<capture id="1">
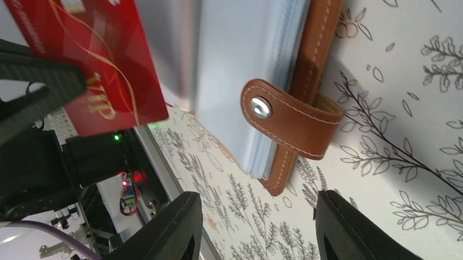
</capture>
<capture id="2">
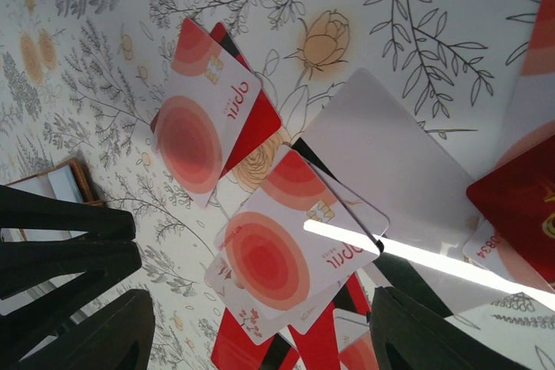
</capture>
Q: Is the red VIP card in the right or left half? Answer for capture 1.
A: Left
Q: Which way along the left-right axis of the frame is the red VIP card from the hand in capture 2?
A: Right
